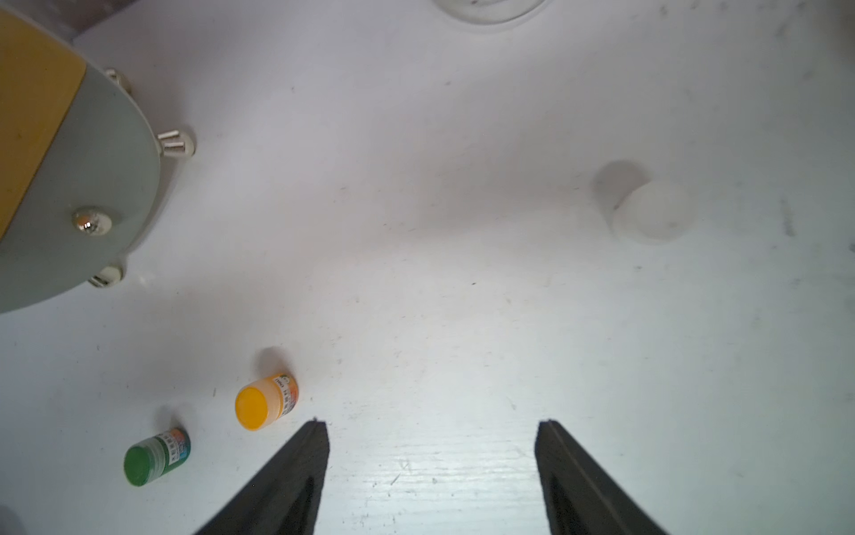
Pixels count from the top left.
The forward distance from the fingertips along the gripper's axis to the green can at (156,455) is 0.10 m.
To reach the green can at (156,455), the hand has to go left.
